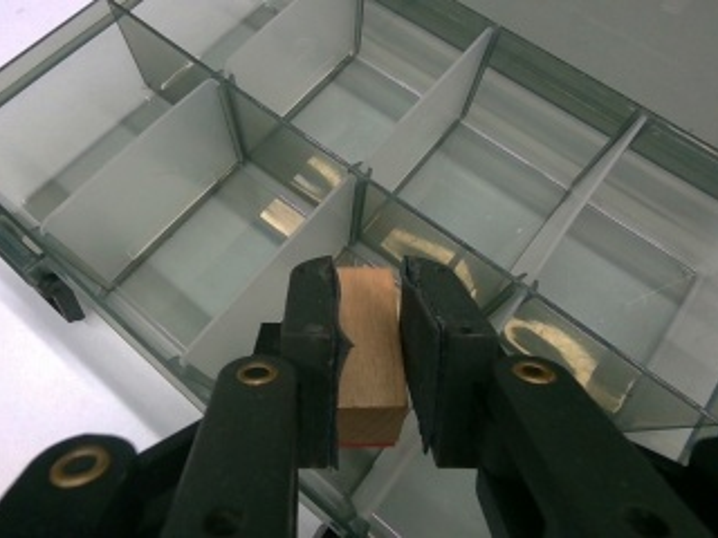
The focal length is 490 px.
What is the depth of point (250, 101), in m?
0.130
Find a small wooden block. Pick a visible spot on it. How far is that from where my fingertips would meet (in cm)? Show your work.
Where the fingertips would meet: pixel (365, 296), depth ≈ 11.2 cm
Small wooden block: pixel (371, 393), depth ≈ 8.7 cm
Ahead = object depth - fingertip depth = 8.7 - 11.2 = -2.5 cm
Right of the fingertips ≈ -0.1 cm
Down from the fingertips ≈ 1.6 cm
Straight-line distance = sqrt(ahead^2 + right^2 + down^2) = sqrt((-2.5)^2 + (-0.1)^2 + 1.6^2) = 3.0 cm
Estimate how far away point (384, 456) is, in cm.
12.4
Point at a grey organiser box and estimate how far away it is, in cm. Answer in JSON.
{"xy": [214, 140], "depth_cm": 14.8}
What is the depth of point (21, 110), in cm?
13.9
